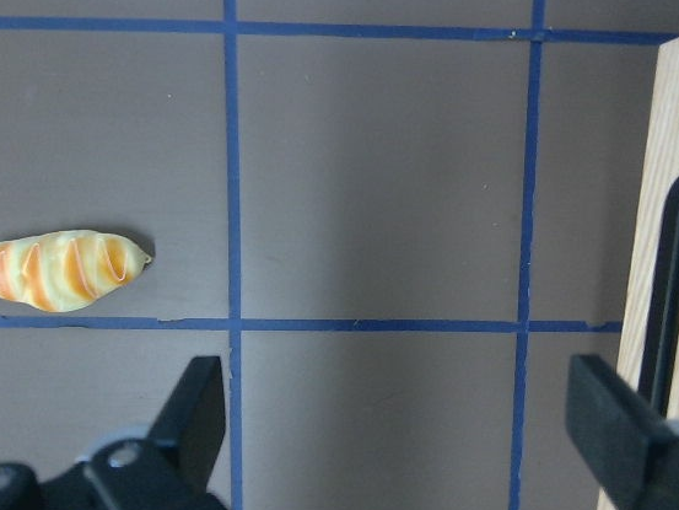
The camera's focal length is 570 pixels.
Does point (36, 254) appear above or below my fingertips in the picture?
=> above
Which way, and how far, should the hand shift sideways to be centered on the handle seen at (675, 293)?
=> right by 11.9 cm
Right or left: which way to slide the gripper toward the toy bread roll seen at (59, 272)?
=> left
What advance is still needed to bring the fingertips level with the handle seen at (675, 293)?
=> 8.0 cm
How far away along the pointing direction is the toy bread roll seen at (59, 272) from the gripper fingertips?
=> 25.4 cm
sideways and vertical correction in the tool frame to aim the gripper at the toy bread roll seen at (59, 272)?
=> left by 23.4 cm, down by 4.7 cm
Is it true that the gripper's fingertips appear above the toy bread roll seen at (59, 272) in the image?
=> no
